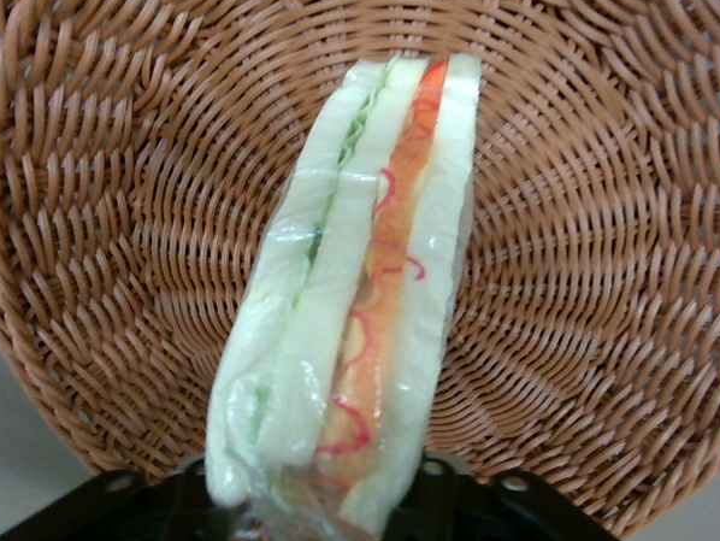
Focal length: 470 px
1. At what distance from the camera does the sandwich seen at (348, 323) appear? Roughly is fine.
11 cm
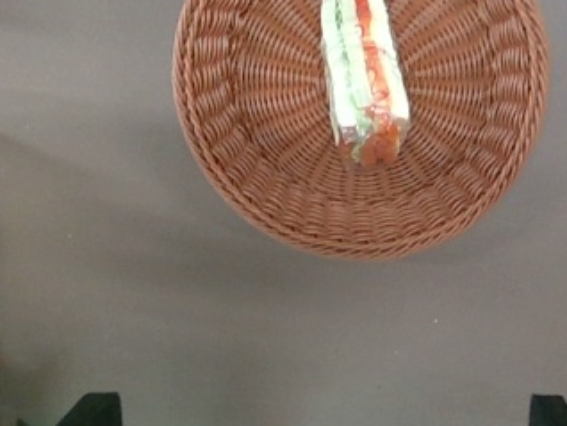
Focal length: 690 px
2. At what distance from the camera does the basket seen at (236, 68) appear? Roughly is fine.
59 cm
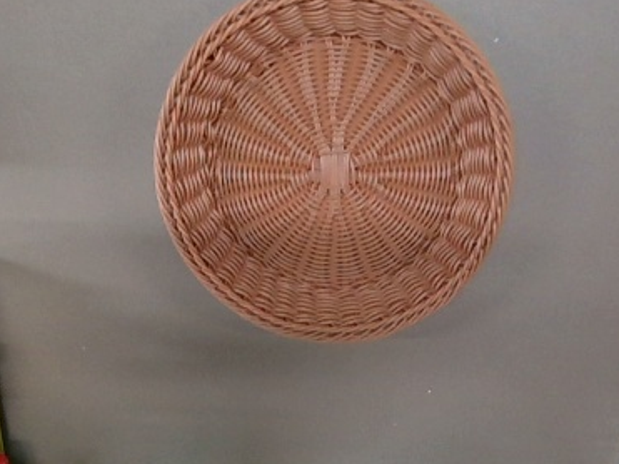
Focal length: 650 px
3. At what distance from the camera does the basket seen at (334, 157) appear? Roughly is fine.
58 cm
